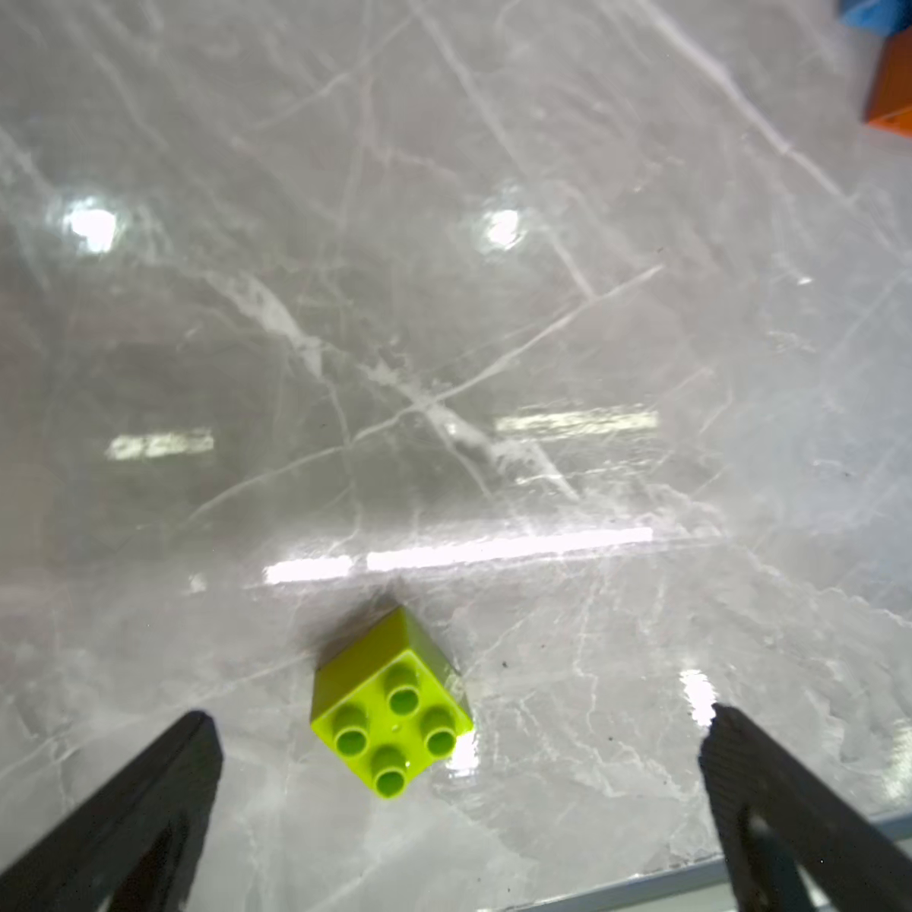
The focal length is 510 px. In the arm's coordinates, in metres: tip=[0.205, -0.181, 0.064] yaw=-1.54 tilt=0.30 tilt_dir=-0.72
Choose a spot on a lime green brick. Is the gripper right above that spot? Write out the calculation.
Lime green brick: at (391, 710)
Where the gripper would land: (425, 588)
Error right in the image ≈ -0.012 m
Error up in the image ≈ -0.018 m
Image right, in the arm's axes = (cos(yaw), sin(yaw)) = (cos(-1.54), sin(-1.54)) = (0.031, -1.000)
Image up, in the arm's axes = (-sin(yaw), cos(yaw)) = (1.000, 0.031)
Move = error right × image right + error up × image up = -0.012 × (0.031, -1.000) + (-0.018) × (1.000, 0.031) = (-0.018, 0.011) m
Target = tip + move = (0.205, -0.181) + (-0.018, 0.011) = (0.187, -0.170) m
Distance to move = √((-0.018)² + 0.011²) = 0.021 m
Lined up (within 0.02 m)? 0.021 ≥ 0.02, so no
